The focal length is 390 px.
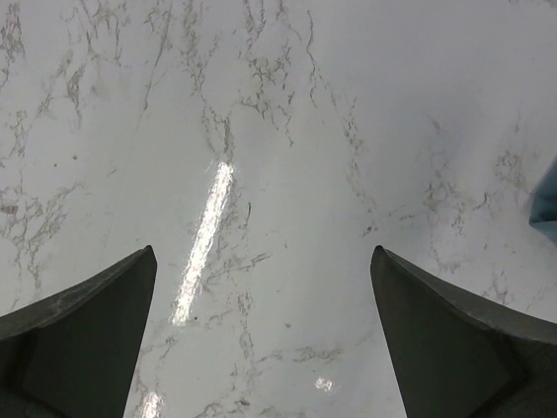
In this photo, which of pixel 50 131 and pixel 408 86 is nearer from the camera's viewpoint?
pixel 408 86

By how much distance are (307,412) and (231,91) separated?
26.1 cm

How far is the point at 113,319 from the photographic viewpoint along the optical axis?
0.356ft

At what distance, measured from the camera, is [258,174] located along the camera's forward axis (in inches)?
11.79

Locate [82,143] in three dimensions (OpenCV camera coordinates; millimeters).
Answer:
(-172, -57, 332)

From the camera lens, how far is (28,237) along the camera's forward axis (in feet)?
1.164

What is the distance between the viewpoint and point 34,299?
1.181 ft

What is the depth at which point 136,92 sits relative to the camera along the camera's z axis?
12.44 inches

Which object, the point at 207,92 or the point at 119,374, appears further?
the point at 207,92

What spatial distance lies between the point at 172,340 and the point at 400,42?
295 mm

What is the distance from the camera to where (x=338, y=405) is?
302 millimetres

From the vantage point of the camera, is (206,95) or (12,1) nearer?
(206,95)

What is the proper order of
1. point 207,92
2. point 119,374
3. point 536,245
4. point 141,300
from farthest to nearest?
point 207,92, point 536,245, point 141,300, point 119,374

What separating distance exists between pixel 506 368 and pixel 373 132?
0.227 meters

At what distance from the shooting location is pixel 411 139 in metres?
0.272

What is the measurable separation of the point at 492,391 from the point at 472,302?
25 mm

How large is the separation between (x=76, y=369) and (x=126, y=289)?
1.32 inches

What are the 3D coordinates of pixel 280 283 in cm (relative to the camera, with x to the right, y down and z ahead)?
(0.2, 5.8, 30.3)

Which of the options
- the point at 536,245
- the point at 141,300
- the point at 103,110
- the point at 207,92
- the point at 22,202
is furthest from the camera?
the point at 22,202

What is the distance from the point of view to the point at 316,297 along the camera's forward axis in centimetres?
29.8

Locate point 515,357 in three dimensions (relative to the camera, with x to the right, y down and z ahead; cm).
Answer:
(4.0, 2.5, 6.6)

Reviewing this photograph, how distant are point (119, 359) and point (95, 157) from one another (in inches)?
10.25

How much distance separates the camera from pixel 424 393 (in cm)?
10.4
